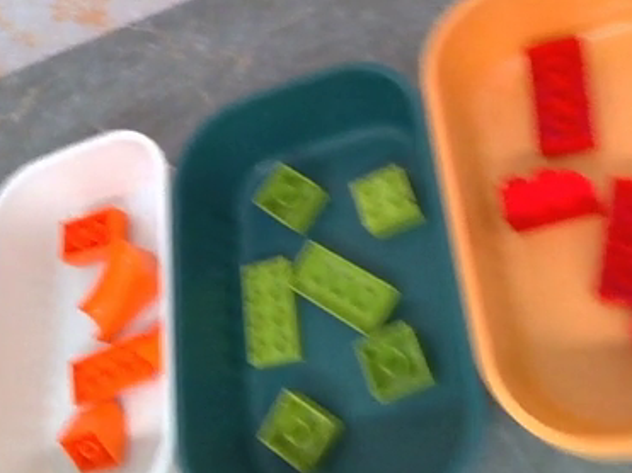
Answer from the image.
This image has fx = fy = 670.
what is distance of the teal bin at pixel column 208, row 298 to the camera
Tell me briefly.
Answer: 41.2 cm from the camera.
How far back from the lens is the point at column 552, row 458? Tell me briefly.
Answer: Close to 34.1 cm.
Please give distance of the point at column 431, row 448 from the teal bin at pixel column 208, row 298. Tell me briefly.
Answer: Best guess: 15.6 cm.
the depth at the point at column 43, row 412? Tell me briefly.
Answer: I'd estimate 47.6 cm.
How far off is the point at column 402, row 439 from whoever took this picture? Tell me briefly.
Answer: 37.1 cm from the camera.
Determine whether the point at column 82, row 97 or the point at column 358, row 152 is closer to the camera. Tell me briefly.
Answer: It looks like the point at column 358, row 152 is nearer.
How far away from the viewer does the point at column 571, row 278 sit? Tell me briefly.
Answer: Its depth is about 35.7 cm.
